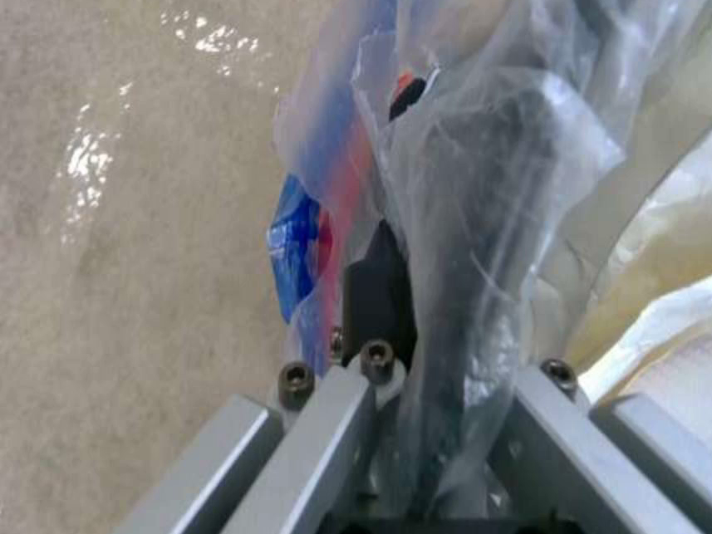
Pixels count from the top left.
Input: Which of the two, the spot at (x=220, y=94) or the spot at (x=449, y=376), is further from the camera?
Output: spot at (x=220, y=94)
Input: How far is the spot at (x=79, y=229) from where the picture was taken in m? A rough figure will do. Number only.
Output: 0.38
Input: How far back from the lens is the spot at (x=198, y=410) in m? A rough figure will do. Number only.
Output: 0.39
